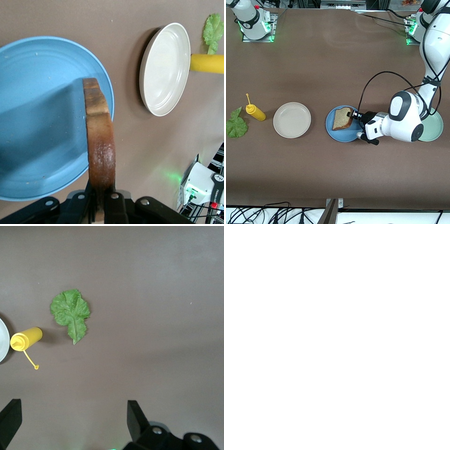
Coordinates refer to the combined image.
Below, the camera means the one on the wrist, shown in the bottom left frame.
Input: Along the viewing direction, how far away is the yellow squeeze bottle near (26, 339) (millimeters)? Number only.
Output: 471
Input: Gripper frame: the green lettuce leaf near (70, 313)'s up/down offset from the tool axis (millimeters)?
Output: up 91
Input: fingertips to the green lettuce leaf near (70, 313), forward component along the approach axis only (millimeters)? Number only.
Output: 422
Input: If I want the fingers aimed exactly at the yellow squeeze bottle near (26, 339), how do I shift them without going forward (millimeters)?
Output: left 147, up 21
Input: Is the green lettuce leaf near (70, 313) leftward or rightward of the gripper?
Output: left
